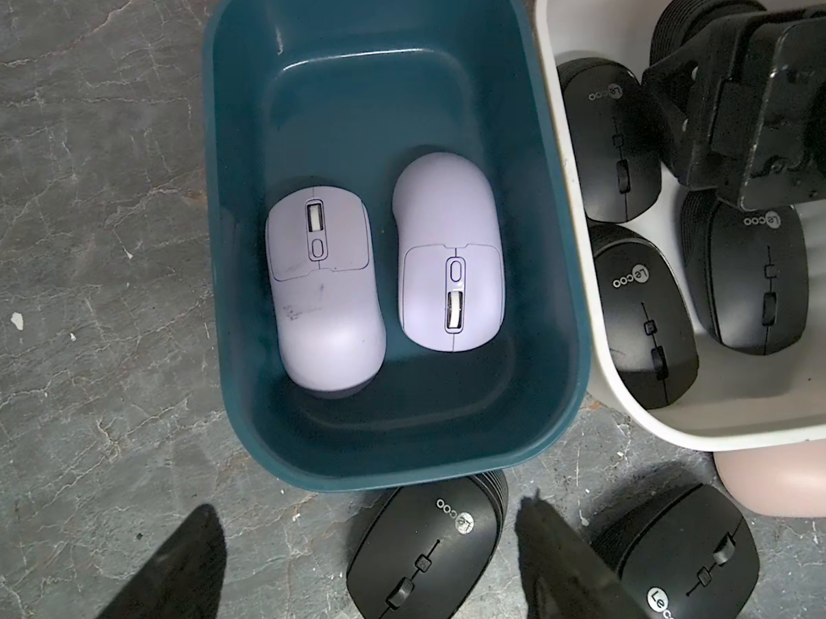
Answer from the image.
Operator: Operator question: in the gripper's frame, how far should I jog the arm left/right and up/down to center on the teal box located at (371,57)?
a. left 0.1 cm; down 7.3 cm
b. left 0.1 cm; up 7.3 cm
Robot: b
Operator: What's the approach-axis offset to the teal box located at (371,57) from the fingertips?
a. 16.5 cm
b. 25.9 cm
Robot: b
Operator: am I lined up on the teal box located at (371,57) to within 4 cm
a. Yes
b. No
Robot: b
